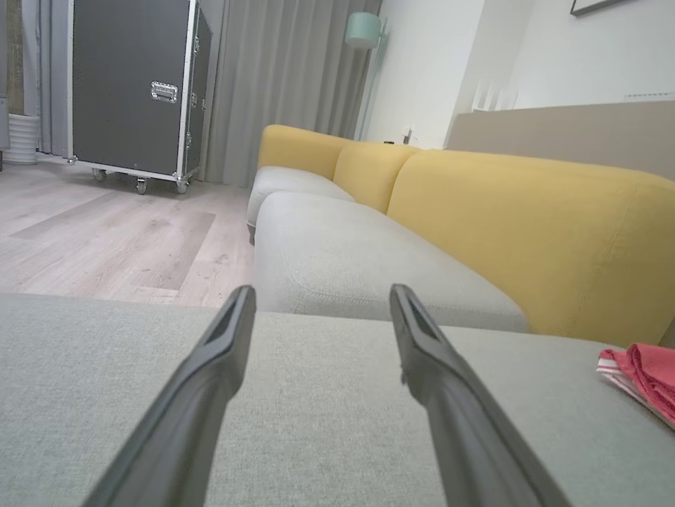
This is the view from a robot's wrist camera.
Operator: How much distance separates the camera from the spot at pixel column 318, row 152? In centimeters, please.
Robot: 276.3
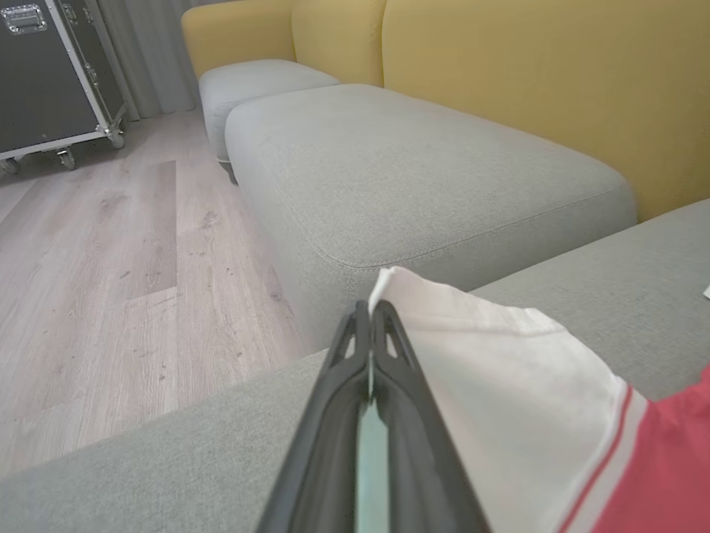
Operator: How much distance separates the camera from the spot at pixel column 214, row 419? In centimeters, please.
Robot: 25.4
